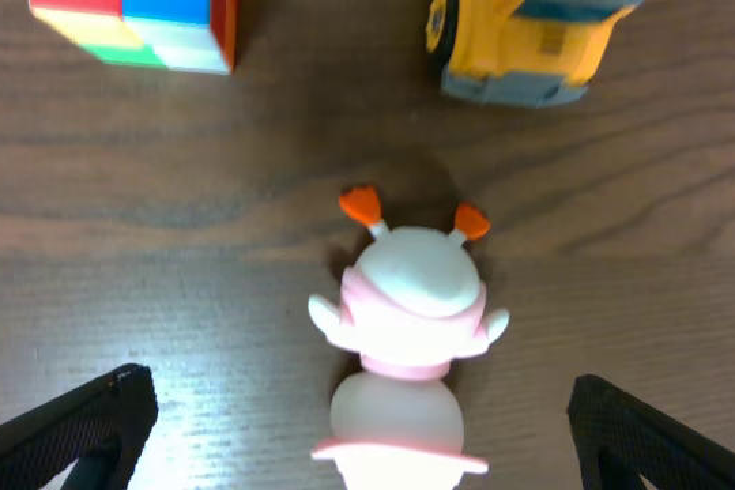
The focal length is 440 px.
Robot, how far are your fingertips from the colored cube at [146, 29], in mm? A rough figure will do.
About 124 mm
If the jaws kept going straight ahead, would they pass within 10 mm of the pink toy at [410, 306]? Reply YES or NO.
NO
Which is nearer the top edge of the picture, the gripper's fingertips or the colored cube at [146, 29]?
The colored cube at [146, 29]
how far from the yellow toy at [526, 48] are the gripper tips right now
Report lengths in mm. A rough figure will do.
About 126 mm
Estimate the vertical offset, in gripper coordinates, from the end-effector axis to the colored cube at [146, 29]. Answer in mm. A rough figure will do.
Up 75 mm
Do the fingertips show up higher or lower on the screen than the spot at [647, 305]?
Lower
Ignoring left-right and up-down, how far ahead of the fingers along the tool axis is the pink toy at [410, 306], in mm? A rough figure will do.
About 57 mm
